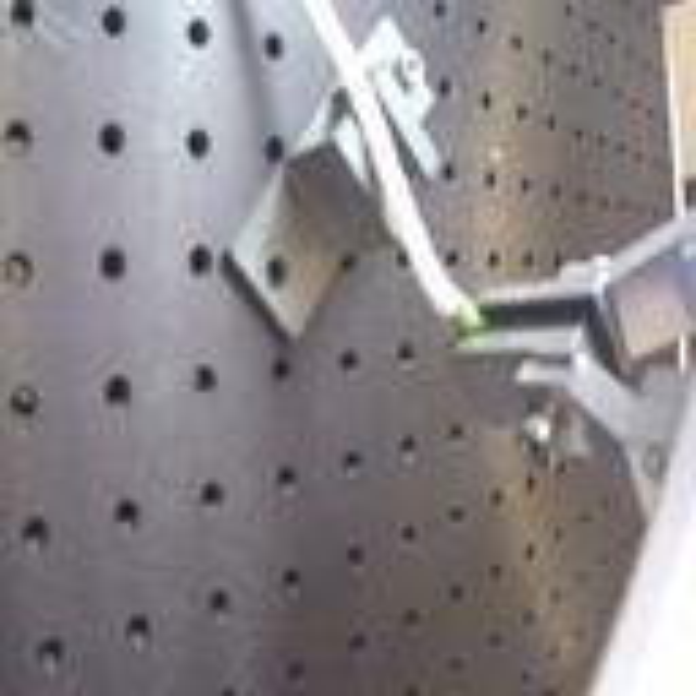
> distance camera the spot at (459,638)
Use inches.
8.8 in.
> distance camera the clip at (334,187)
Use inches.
6.2 in.
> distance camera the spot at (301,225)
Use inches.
6.6 in.
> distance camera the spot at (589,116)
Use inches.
10.8 in.
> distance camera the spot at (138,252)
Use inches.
5.6 in.
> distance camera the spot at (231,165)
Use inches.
6.2 in.
